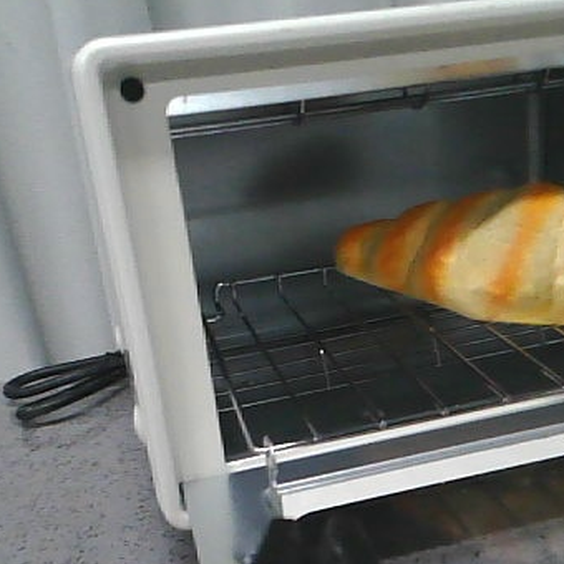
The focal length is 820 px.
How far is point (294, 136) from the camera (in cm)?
49.2
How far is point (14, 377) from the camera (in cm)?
56.1
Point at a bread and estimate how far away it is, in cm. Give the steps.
Pixel: (521, 254)
Edge pixels: (520, 189), (520, 322)
Size in pixels = 322 − 189 = 133 px
Physical size ≈ 5.6 cm
Depth = focal length × physical size ÷ size in pixels = 820 × 5.6 ÷ 133 = 34.5 cm
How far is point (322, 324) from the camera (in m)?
0.534
